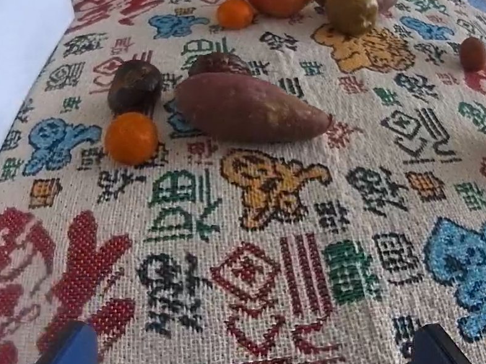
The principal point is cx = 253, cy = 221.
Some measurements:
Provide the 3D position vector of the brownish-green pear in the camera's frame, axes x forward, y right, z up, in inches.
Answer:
(11.5, 3.5, 7.2)
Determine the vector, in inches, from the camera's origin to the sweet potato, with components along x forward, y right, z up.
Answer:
(8.1, -0.1, 2.3)
